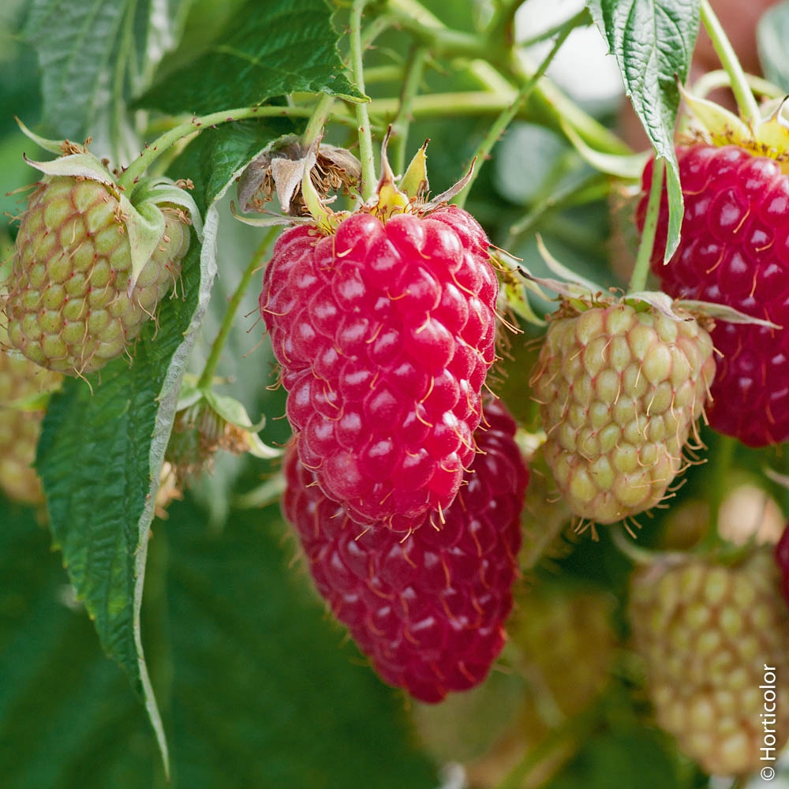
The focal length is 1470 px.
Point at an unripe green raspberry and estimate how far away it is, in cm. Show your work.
Position in the image: (620, 404)
Edge pixels: (598, 522), (639, 306)
Apparent size = √((639 − 598)² + (522 − 306)²) = 220 px
Physical size ≈ 2.1 cm
Depth = focal length × physical size / apparent size = 1470 × 2.1 / 220 = 14.0 cm
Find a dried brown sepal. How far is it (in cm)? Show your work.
Position in the image: (289, 177)
Edge pixels: (237, 189), (359, 164)
Apparent size = √((359 − 237)² + (189 − 164)²) = 125 px
Physical size ≈ 1.2 cm
Depth = focal length × physical size / apparent size = 1470 × 1.2 / 125 = 14.1 cm
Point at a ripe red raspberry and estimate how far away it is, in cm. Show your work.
Position in the image: (385, 355)
Edge pixels: (380, 211), (390, 525)
Apparent size = √((390 − 380)² + (525 − 211)²) = 314 px
Physical size ≈ 2.8 cm
Depth = focal length × physical size / apparent size = 1470 × 2.8 / 314 = 13.1 cm
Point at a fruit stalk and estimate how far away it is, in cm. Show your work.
Position in the image: (518, 103)
Edge pixels: (455, 201), (585, 9)
Apparent size = √((585 − 455)² + (201 − 9)²) = 232 px
Physical size ≈ 2.3 cm
Depth = focal length × physical size / apparent size = 1470 × 2.3 / 232 = 14.6 cm
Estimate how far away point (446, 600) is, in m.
0.154
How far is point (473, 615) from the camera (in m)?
0.156
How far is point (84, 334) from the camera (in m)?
0.136
